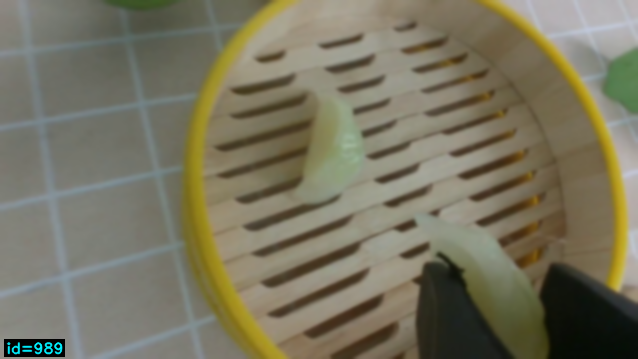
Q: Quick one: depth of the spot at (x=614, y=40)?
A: Maybe 37.0 centimeters.
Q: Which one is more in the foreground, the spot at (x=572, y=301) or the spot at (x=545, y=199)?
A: The spot at (x=572, y=301) is closest.
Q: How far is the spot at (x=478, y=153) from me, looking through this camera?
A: Looks like 26.1 centimeters.
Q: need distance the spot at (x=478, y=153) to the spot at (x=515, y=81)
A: About 4.9 centimeters, straight-line.
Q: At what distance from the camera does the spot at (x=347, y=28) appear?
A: Looks like 25.5 centimeters.
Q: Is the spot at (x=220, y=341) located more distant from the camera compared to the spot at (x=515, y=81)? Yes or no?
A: no
